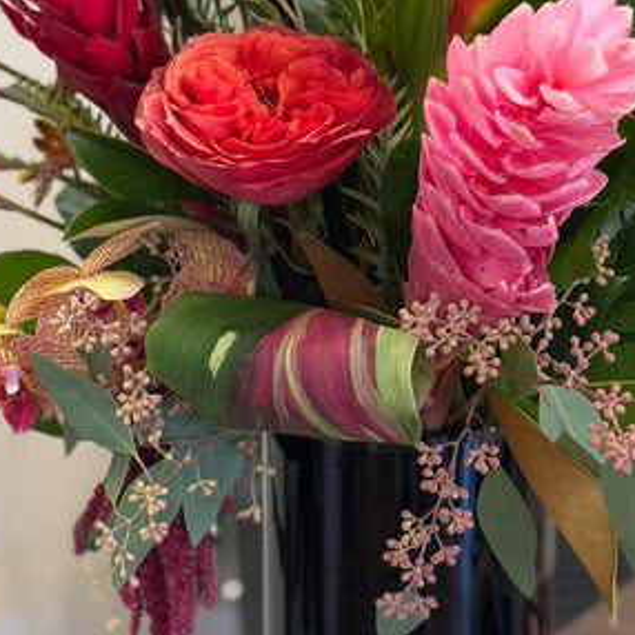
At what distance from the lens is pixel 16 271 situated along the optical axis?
0.76 metres

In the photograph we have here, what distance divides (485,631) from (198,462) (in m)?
0.15

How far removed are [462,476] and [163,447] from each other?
0.40 ft

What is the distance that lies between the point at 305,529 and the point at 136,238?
0.15 meters

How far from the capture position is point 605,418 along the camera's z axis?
655mm

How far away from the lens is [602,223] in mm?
656

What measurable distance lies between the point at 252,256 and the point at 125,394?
0.08 meters

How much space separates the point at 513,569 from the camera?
649 millimetres

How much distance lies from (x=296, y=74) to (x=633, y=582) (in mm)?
822

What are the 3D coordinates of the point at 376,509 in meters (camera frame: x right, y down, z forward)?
(0.02, 0.08, 0.70)

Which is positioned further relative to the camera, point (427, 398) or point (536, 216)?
point (427, 398)

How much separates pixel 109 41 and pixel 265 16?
0.33ft

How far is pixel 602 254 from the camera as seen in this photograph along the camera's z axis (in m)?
0.63

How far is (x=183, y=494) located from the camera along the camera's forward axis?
66cm

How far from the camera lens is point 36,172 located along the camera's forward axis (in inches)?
30.3

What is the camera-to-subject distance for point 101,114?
2.42ft

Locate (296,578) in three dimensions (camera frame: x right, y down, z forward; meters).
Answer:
(-0.01, 0.11, 0.72)

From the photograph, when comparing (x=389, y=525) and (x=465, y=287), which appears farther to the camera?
(x=389, y=525)

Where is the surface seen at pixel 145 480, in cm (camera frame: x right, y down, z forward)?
(-6, 6, 63)

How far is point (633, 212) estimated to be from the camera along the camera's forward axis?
0.70m
